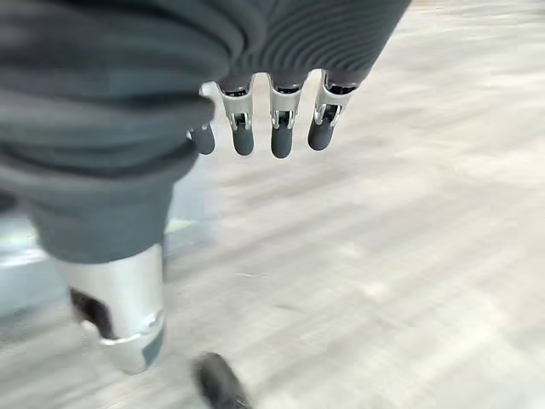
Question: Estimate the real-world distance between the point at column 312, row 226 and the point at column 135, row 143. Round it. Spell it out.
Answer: Twenty-five inches.

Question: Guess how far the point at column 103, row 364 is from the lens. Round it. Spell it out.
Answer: Nineteen inches.

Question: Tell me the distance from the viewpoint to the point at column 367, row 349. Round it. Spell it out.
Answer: Twenty-one inches.

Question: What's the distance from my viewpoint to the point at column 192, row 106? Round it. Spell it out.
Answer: Three inches.

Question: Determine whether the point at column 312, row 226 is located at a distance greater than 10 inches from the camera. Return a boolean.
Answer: True

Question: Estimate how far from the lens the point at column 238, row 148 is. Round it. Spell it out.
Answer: Seven inches.

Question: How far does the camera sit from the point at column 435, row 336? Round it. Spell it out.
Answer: Twenty-two inches.

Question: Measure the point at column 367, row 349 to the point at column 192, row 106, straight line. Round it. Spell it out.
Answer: Twenty-four inches.

